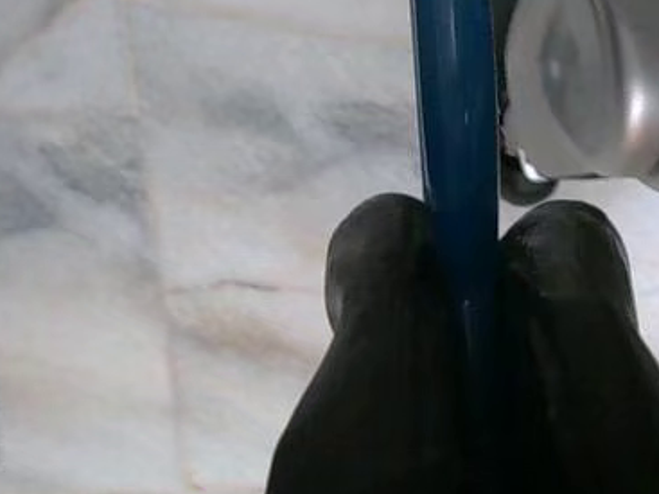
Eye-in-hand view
- Compared with the marble floor at (191,155), is the spot at (528,236) farther from the camera?
1. No
2. Yes
- 1
- Estimate the camera's range to the spot at (26,399).
1. 1.367 m
2. 0.674 m
3. 0.332 m
4. 0.164 m
- 2
- Is the spot at (26,476) at a shallower depth than the spot at (307,22)?
1. No
2. Yes
- 1
- Give the depth of the spot at (61,47) relative to the camera.
1. 1.240 m
2. 2.665 m
3. 0.577 m
4. 5.731 m
- 3
- Determine the distance from the spot at (327,85) to the marble floor at (191,155).
1. 0.275 m
2. 0.125 m
- 2
- Depth of the spot at (327,85) from the viewer?
1. 0.916 m
2. 0.557 m
- 2
- Estimate depth: the spot at (69,166).
1. 0.607 m
2. 1.130 m
- 1
